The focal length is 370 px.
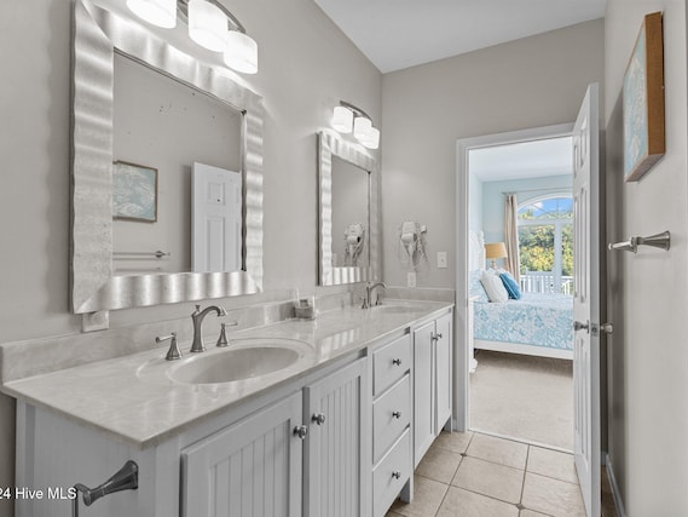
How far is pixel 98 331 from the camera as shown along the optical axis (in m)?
1.12

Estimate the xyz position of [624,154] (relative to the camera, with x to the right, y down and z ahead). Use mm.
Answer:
(1155, -428, 1511)

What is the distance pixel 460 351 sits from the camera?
2588 millimetres

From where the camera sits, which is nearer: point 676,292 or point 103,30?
point 676,292

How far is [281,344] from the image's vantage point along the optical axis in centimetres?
138

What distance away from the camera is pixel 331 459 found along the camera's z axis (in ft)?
3.96

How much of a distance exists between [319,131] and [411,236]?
1001 millimetres

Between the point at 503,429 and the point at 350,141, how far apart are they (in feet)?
7.26

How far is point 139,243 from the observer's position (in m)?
1.24

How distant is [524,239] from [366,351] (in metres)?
5.97

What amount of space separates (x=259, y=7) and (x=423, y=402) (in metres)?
2.13

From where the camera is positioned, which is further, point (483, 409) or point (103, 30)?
point (483, 409)

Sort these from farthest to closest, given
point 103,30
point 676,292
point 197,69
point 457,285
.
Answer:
point 457,285 → point 197,69 → point 103,30 → point 676,292

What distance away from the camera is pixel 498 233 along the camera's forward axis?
6.53 meters

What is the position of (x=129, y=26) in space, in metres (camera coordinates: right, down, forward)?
(-0.67, -0.73, 1.20)

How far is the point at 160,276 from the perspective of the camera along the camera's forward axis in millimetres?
1295

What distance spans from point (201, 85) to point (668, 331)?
5.66 feet

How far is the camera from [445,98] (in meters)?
2.65

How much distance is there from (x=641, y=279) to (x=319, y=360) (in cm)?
119

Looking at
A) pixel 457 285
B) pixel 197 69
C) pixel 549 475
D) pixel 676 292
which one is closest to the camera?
pixel 676 292

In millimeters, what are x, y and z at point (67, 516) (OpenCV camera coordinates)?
(-607, 565, 838)

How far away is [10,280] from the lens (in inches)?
37.6

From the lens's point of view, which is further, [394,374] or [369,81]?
[369,81]
